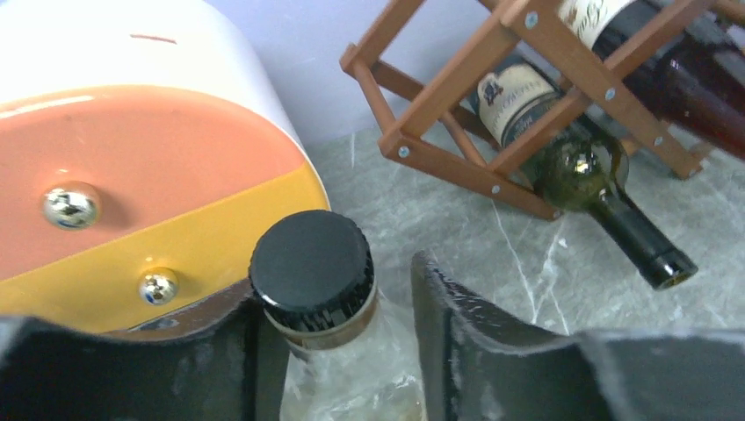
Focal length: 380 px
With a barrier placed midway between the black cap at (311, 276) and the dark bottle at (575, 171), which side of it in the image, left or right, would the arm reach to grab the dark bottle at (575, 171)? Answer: Right
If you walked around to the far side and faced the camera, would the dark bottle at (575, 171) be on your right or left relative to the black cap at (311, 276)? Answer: Left
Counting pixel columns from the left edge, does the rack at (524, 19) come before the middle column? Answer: No
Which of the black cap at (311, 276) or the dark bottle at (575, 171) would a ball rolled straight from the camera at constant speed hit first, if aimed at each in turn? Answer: The black cap
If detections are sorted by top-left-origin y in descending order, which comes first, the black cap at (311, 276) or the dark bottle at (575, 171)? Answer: The black cap
